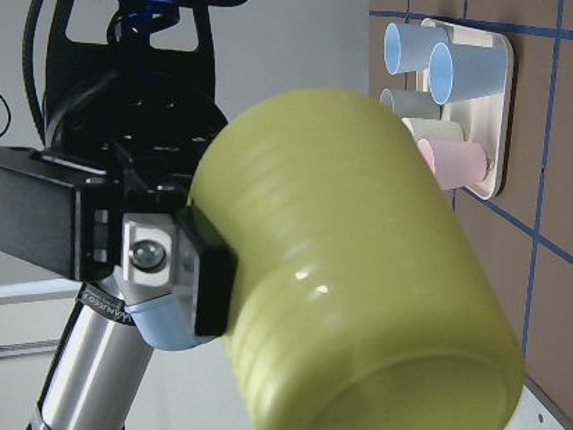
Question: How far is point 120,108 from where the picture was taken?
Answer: 0.251 meters

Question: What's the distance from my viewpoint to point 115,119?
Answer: 0.252 meters

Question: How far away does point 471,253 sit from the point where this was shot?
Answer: 0.148 meters

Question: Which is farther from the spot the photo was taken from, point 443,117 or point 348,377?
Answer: Point 443,117

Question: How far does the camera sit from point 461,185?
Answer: 0.890 meters

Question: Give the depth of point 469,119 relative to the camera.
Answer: 0.914 meters

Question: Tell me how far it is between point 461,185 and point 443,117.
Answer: 0.162 meters

